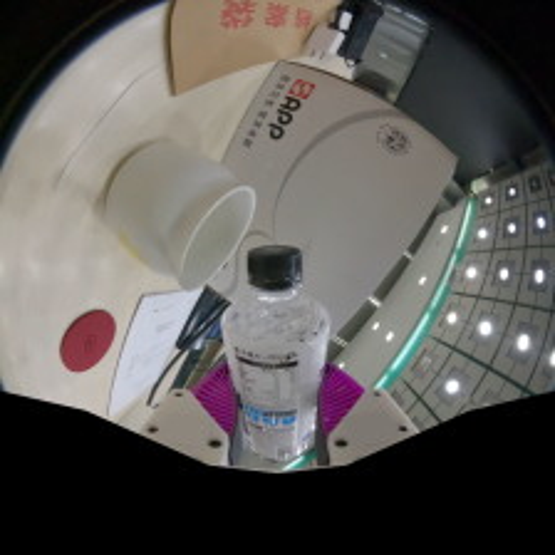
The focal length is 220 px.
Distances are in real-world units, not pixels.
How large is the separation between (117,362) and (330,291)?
31.0 centimetres

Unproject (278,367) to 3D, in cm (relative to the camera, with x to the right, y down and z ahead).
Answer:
(0.0, 4.1, 9.2)

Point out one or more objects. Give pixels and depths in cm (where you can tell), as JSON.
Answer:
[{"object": "white cup", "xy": [179, 204], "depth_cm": 9.6}, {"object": "white round table", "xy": [95, 112]}, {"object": "clear plastic water bottle", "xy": [271, 348]}]

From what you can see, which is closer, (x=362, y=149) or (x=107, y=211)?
(x=107, y=211)

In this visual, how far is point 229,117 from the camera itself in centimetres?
16.8

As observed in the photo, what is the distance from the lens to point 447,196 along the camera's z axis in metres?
3.215

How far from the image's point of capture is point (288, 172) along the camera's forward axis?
0.644 feet

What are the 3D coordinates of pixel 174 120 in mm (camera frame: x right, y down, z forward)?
(-79, -119, 117)

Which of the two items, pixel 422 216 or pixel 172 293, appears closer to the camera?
pixel 422 216

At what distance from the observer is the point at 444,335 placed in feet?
7.086

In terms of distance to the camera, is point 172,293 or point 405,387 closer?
point 172,293

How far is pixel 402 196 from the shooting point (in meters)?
0.168

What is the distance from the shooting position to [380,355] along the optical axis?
3514 millimetres

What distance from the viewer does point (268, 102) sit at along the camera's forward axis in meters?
0.170

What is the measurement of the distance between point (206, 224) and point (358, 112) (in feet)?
0.574

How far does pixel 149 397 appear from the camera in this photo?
17.22 inches

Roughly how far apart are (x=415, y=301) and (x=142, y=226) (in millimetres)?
4243

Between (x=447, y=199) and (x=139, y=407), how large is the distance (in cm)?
520.5
